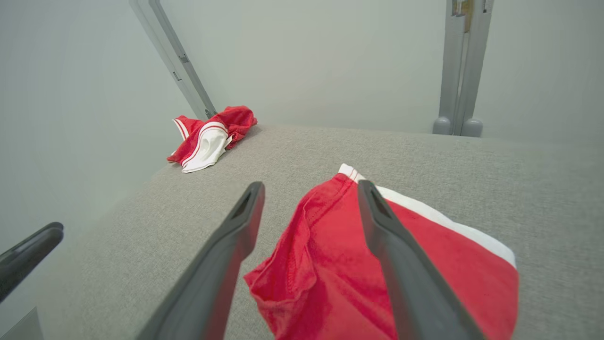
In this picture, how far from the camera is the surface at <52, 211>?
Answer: around 0.688 m
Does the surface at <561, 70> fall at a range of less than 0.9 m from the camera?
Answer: yes
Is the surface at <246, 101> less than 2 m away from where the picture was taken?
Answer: yes
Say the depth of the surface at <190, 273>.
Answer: around 0.064 m
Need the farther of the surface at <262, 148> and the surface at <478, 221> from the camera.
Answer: the surface at <262, 148>
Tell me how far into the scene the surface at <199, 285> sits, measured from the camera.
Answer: around 0.061 m
